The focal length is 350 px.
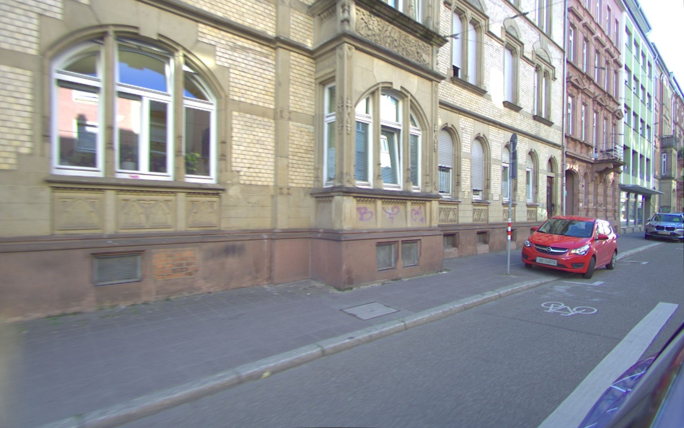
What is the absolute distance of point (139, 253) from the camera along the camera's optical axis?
5.43 meters

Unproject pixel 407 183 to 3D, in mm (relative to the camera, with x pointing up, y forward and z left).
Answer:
(580, 8011, -1586)

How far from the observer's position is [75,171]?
5130 mm

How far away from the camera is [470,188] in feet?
38.6

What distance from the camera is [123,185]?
17.2ft

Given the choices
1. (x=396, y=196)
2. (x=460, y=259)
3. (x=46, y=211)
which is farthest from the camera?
(x=460, y=259)

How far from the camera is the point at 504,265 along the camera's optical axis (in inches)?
381

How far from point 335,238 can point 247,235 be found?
1.63m

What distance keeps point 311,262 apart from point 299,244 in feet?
1.54

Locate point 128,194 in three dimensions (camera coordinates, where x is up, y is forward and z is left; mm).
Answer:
(219, 5349, 3161)

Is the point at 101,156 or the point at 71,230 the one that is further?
the point at 101,156

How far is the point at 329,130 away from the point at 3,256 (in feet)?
17.9

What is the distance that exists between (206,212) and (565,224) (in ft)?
32.9

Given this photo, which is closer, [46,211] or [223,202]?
[46,211]

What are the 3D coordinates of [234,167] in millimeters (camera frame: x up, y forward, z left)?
(734, 6401, 1864)

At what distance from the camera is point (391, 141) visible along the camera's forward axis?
335 inches

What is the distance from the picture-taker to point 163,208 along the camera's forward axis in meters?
5.68

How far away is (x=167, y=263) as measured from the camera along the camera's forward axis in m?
5.59

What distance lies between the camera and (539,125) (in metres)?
15.4

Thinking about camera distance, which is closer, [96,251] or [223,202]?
[96,251]

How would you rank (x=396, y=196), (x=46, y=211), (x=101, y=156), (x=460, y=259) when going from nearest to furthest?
1. (x=46, y=211)
2. (x=101, y=156)
3. (x=396, y=196)
4. (x=460, y=259)

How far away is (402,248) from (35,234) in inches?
243

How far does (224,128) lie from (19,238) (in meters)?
3.22
